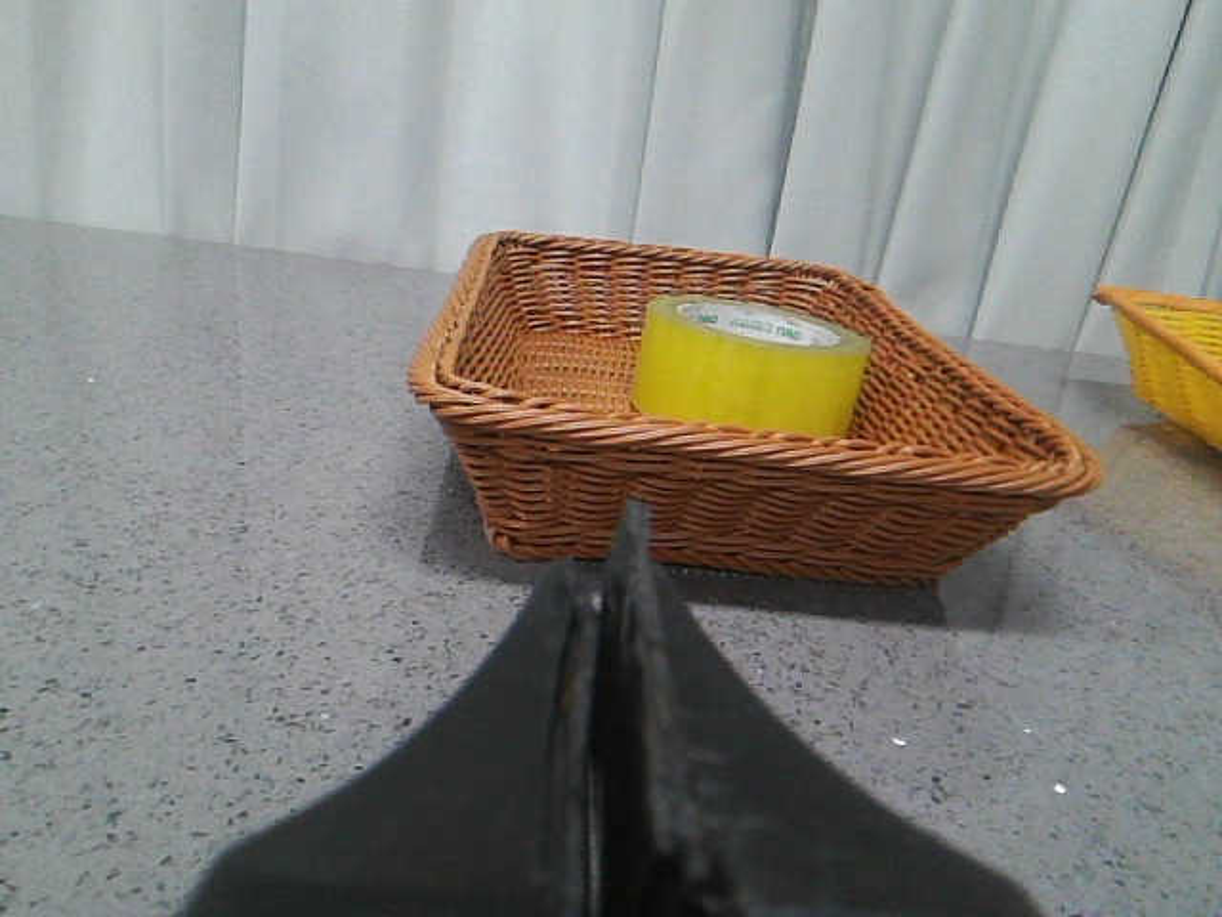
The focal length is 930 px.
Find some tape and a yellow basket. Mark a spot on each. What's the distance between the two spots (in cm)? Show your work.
Tape: at (718, 362), depth ~ 41.7 cm
Yellow basket: at (1173, 333), depth ~ 57.0 cm
Difference in the image plane ~ 29.2 cm
Depth difference = 57.0 - 41.7 = 15.3 cm
Distance = sqrt(difference in the image plane**2 + depth difference**2) = sqrt(29.2**2 + 15.3**2) = 33.0 cm
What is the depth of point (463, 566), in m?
0.328
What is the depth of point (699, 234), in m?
0.770
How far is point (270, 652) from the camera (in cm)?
26.9
